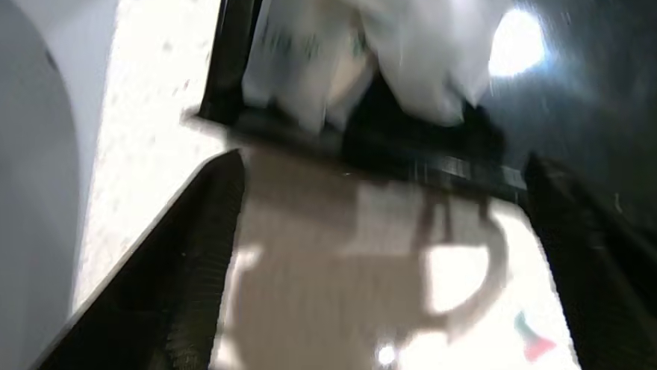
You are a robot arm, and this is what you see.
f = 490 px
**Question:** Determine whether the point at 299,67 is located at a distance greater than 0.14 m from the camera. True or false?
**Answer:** true

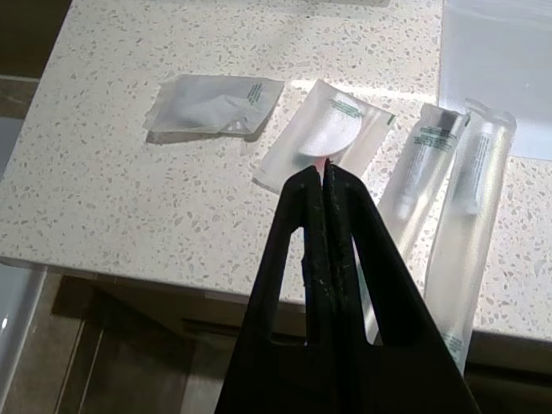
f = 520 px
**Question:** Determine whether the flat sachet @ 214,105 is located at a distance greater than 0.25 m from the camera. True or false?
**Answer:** true

